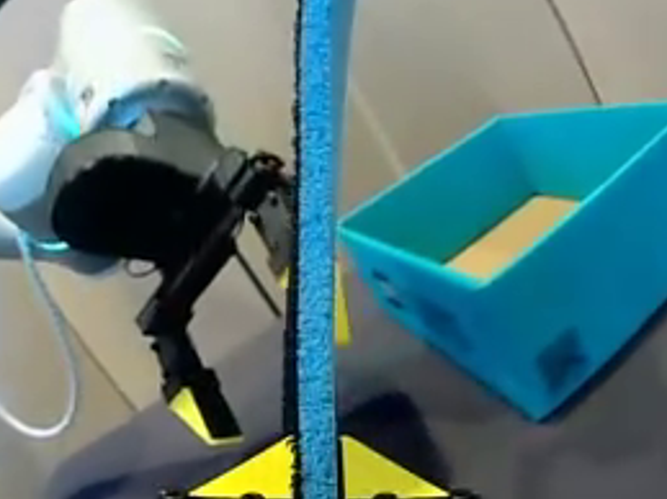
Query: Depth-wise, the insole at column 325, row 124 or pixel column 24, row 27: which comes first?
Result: The insole at column 325, row 124.
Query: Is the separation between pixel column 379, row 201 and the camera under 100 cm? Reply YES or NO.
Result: YES.
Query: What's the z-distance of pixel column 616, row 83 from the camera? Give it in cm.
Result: ~179.1 cm.
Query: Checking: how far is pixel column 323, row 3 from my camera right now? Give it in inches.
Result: ~3.4 in.
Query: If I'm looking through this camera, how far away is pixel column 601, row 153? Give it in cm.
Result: ~58.5 cm.
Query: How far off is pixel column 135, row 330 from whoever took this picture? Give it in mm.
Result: ~1815 mm.
